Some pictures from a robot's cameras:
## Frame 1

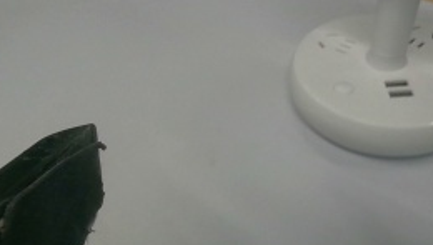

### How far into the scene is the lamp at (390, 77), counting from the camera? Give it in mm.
About 209 mm.

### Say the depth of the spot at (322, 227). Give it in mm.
About 182 mm.

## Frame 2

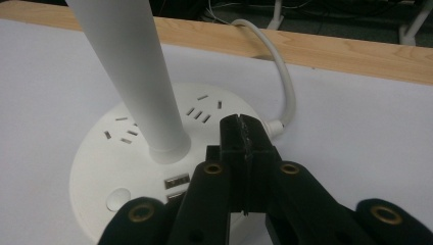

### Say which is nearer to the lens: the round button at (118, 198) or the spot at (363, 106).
The round button at (118, 198).

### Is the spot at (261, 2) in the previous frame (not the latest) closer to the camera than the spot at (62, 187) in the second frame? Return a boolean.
False

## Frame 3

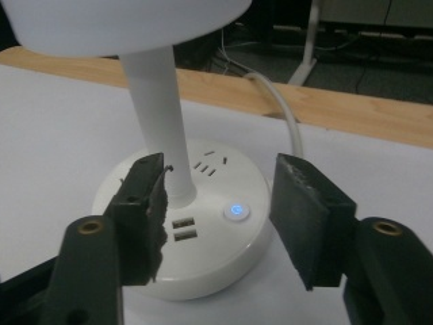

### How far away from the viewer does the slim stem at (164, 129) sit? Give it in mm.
About 144 mm.

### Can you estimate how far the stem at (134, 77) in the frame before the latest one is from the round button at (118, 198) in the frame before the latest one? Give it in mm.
About 67 mm.

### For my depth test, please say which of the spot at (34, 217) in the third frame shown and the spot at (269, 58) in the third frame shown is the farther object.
The spot at (269, 58) in the third frame shown.

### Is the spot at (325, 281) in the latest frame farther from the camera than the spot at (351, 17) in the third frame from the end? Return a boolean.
False

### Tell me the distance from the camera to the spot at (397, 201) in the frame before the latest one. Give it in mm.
About 130 mm.

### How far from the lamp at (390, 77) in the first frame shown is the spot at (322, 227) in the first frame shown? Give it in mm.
About 98 mm.

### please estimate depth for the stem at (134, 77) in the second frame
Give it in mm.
About 81 mm.

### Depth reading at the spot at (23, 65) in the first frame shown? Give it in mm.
About 329 mm.

